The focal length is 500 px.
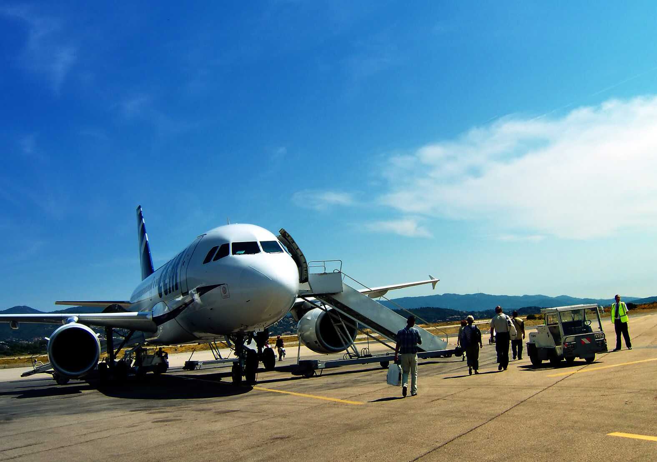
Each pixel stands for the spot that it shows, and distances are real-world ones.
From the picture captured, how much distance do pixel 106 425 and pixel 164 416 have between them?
1.02 m

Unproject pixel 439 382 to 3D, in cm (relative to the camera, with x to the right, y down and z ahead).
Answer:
(267, 365, 1209)

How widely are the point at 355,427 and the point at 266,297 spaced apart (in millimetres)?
6075

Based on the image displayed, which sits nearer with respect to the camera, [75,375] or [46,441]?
[46,441]

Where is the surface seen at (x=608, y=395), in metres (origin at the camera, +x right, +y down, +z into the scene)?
(4.45, 2.62, 7.98)

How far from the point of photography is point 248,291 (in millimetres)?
12711

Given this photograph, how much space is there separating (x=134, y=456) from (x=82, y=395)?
10957 mm

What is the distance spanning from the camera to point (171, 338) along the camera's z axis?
1780cm

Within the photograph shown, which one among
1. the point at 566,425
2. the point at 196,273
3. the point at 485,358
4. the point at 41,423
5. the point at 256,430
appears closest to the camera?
the point at 566,425

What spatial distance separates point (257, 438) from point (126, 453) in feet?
5.51

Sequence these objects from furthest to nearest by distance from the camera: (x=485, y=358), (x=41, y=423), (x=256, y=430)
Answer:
(x=485, y=358)
(x=41, y=423)
(x=256, y=430)

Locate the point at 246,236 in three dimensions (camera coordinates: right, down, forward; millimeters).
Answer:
(-2298, 164, 14062)

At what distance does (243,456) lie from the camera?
5.85 metres

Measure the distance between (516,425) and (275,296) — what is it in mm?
7491

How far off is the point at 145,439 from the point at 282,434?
6.86ft

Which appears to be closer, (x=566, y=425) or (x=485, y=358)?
(x=566, y=425)

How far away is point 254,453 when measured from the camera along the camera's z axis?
6.01 meters

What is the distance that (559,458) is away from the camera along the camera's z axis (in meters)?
4.74

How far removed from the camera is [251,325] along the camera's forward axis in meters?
13.6

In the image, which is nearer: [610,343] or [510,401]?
[510,401]

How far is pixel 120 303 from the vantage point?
87.1 feet

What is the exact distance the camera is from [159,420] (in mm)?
9203

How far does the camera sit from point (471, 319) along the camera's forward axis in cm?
1361
